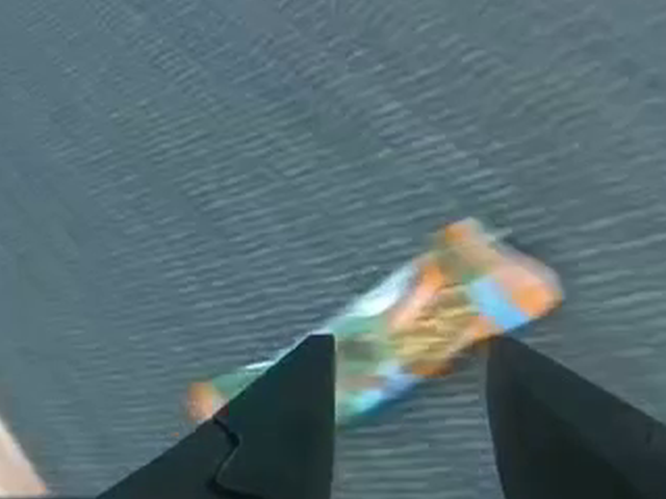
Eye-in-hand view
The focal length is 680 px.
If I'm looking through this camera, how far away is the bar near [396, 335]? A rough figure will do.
22 centimeters
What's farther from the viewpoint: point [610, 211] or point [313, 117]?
Point [313, 117]
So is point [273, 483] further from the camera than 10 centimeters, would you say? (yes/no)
No
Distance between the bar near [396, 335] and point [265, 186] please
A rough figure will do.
9 centimeters
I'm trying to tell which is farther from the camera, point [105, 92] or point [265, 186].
Point [105, 92]
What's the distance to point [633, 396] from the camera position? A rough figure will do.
20 centimeters
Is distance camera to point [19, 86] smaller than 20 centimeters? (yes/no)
No
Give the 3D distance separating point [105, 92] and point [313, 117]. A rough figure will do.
12 centimeters
